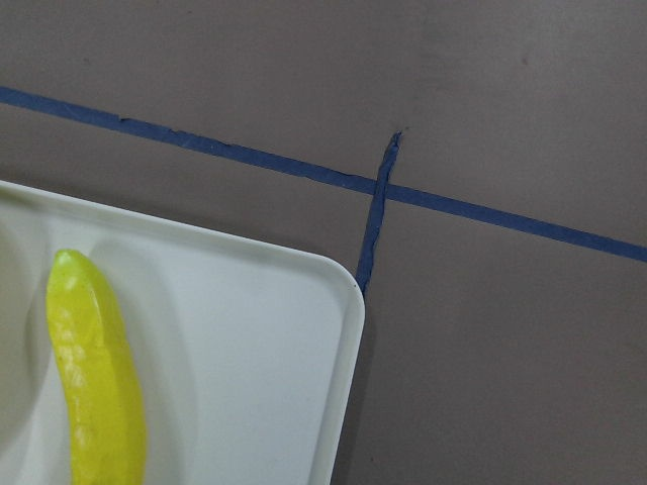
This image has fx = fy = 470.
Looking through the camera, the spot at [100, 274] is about 26.2 cm away.
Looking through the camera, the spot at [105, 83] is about 28.8 cm away.
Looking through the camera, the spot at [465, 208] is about 30.6 cm away.
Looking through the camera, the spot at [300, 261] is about 28.3 cm away.
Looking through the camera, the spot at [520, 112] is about 31.6 cm away.
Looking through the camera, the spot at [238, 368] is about 27.9 cm away.
